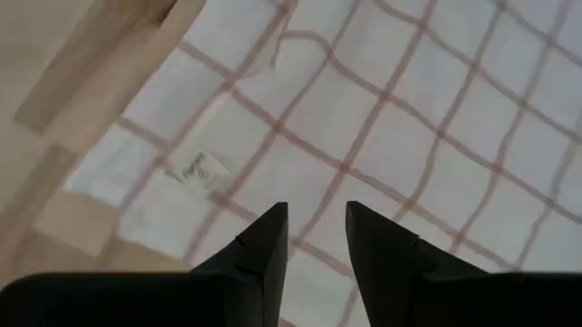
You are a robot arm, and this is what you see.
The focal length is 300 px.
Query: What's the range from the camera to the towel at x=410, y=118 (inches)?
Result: 9.4 in.
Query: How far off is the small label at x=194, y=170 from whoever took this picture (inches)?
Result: 8.0 in.
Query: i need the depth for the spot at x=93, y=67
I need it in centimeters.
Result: 19.5 cm.
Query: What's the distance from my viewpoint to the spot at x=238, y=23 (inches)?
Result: 8.6 in.
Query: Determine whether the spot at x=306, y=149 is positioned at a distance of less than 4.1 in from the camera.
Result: No.
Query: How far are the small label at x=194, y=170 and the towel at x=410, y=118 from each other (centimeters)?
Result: 17.3 cm.
